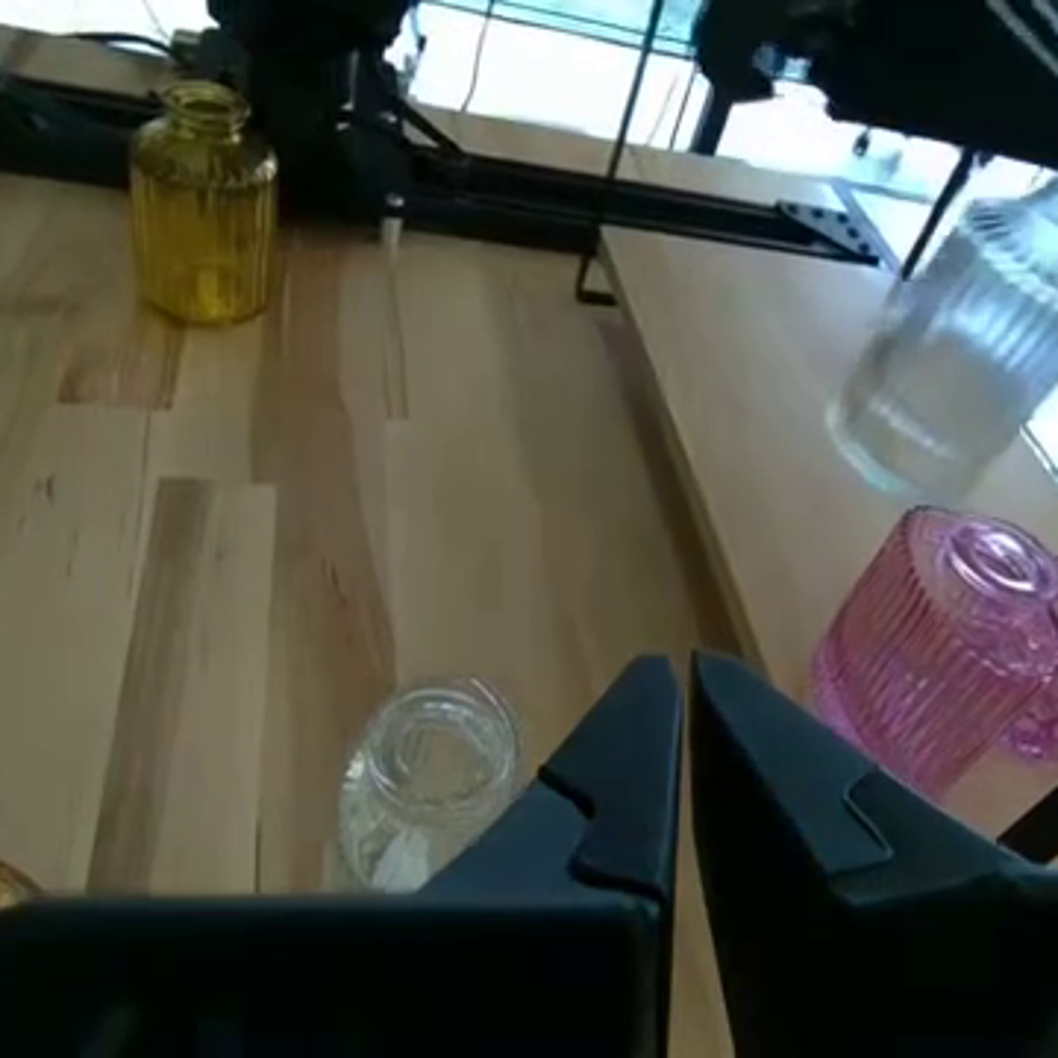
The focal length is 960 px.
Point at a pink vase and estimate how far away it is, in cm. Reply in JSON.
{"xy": [941, 645], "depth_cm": 26.7}
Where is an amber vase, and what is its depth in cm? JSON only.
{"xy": [204, 171], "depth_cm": 40.2}
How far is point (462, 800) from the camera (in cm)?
22.6
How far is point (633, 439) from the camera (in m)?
0.47
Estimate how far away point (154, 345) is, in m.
0.43
